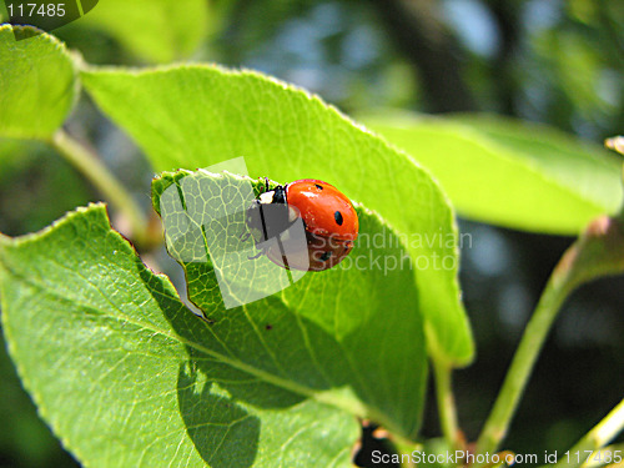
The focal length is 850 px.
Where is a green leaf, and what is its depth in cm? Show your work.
Location: (288, 155)
Opposite edges: (90, 69), (457, 260)
Size in pixels = √((457 - 90)² + (260 - 69)²) = 414 px
True size ≈ 2.4 cm
Distance = focal length · true size / size in pixels = 850 · 2.4 / 414 = 4.9 cm
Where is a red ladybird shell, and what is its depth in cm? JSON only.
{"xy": [320, 226], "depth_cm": 5.0}
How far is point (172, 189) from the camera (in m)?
0.041
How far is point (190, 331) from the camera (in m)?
0.043
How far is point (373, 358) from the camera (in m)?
0.052
